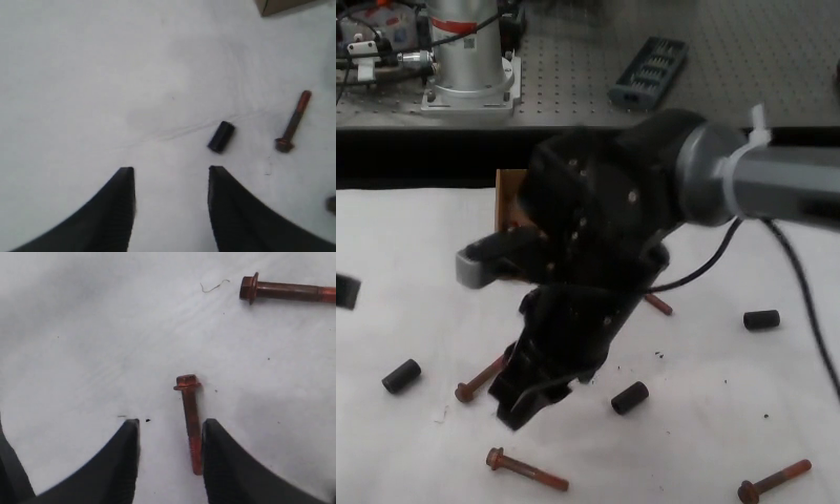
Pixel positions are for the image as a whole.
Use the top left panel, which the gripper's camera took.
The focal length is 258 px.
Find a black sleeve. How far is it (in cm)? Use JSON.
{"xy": [220, 136], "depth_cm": 28.8}
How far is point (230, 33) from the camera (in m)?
0.334
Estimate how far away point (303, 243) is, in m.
0.062
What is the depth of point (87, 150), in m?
0.320
